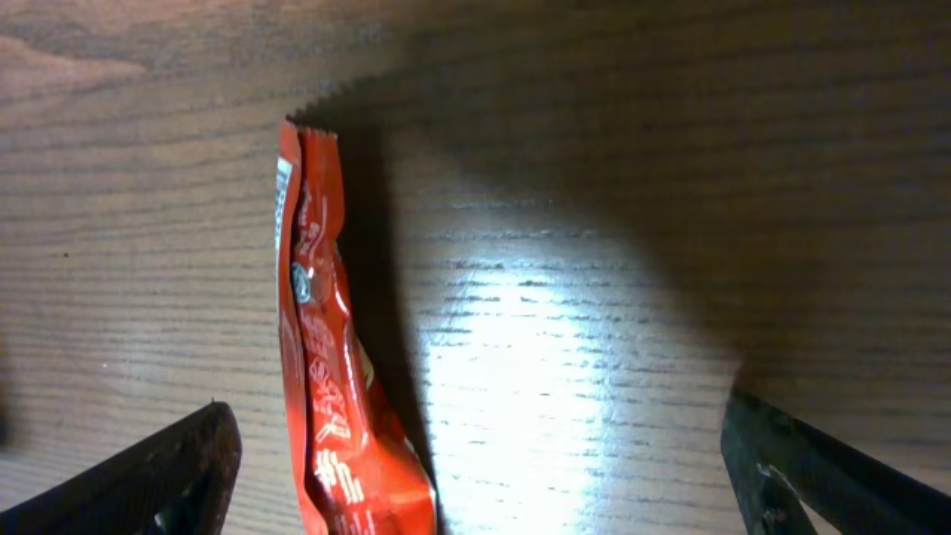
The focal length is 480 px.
so is the red packet left of the tool tip or what
Reply YES or NO. YES
Please tell me the depth of the red packet as seen from the camera. Measure in centimetres. ~11.0 cm
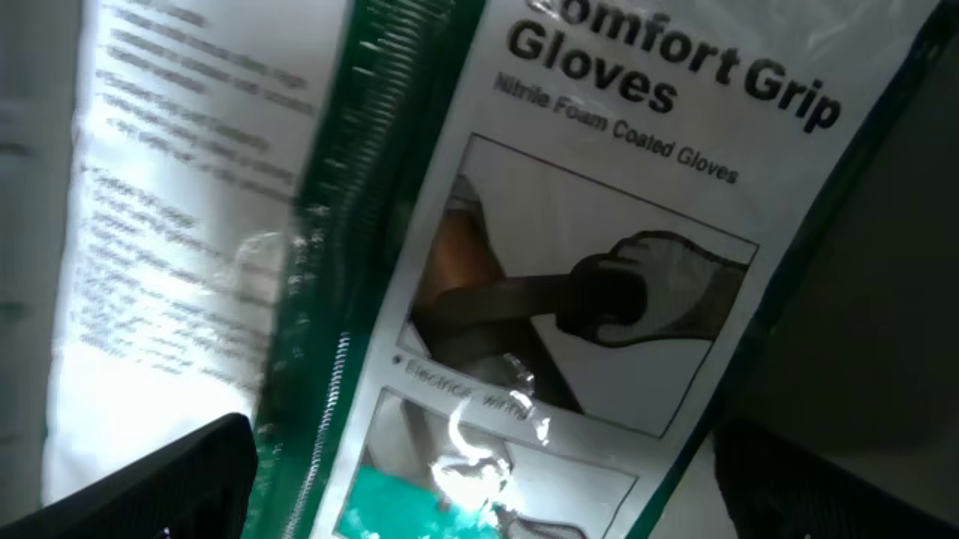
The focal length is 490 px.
Please tell me the depth of the packet located at (457,285) as seen from the camera. Measure in centimetres. ~8.9 cm
